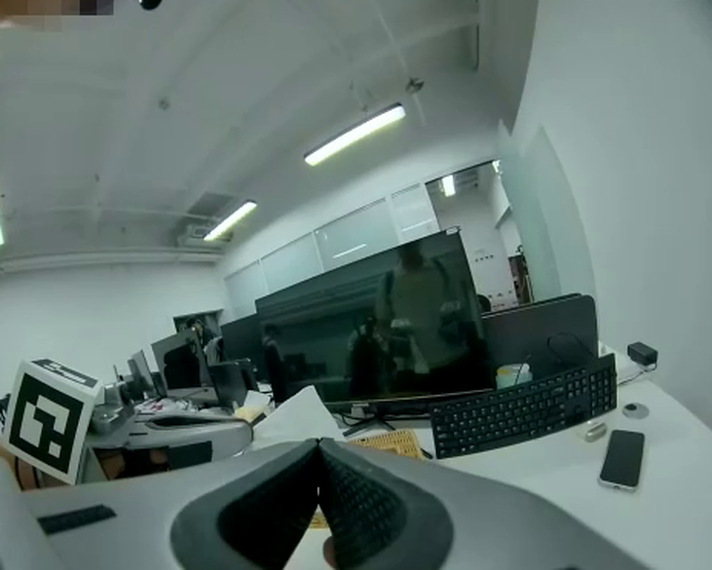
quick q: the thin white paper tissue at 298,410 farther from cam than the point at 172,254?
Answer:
nope
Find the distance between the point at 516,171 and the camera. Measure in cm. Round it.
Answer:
201 cm
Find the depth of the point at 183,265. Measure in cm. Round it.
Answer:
375 cm
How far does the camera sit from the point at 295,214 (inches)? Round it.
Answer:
137 in
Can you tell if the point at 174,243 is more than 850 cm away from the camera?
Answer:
nope
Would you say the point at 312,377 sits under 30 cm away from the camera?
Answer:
nope
